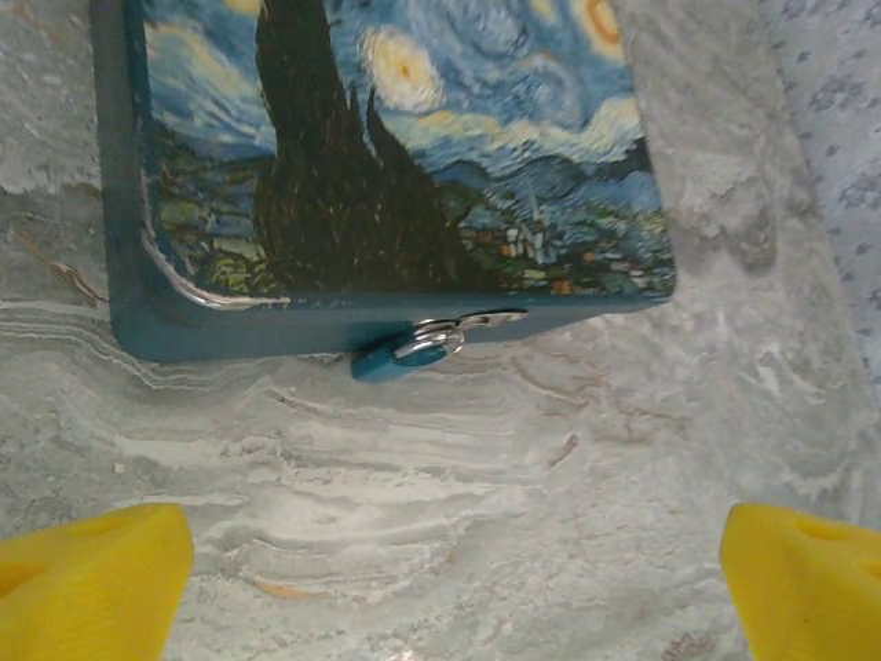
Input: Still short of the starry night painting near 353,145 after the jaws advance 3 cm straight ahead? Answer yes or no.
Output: yes
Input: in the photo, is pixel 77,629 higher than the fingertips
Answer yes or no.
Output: no
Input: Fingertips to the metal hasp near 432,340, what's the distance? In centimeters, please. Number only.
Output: 7.9
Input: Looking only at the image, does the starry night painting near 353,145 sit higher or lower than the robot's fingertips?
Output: higher
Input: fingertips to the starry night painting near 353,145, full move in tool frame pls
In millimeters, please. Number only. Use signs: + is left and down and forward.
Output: (22, -56, 58)
